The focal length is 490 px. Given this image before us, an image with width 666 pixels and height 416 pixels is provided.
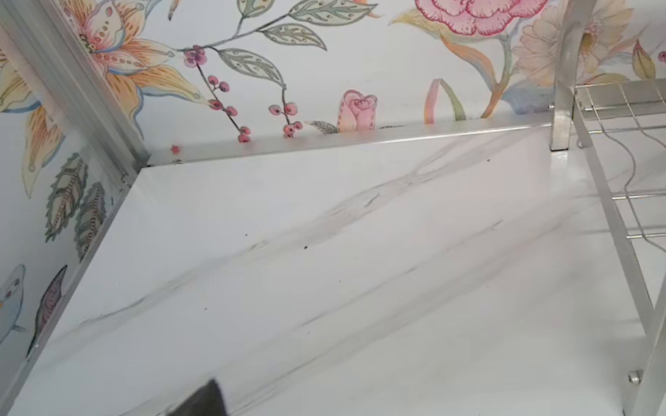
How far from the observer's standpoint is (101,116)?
630mm

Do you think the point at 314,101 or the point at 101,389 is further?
the point at 314,101

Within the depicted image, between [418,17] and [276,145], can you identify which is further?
[276,145]

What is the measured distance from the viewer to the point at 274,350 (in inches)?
17.81

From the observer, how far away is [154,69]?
611 mm

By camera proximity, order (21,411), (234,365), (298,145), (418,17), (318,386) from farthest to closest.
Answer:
(298,145), (418,17), (21,411), (234,365), (318,386)

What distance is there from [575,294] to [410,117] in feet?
0.970

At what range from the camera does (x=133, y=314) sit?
51.5 cm

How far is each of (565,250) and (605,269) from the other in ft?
0.125

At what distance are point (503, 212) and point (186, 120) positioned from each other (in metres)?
0.396

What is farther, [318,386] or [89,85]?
[89,85]

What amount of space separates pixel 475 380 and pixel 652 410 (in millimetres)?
127

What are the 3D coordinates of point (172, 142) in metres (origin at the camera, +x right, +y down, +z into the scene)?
(-0.186, -0.081, 0.684)

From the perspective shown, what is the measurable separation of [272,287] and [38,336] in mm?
246

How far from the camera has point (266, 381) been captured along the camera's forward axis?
437 millimetres

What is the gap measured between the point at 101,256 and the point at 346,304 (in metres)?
0.257

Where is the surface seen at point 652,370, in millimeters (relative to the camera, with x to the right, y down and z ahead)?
(193, 95, 278)

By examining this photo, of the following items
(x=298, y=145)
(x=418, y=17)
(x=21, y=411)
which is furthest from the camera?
(x=298, y=145)

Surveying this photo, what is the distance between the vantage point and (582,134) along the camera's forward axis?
1.453ft

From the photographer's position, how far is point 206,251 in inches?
21.31

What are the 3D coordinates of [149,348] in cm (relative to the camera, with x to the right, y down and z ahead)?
(-14.1, 10.3, 48.7)

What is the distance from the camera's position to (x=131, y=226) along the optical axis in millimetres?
590

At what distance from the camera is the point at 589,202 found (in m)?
0.450
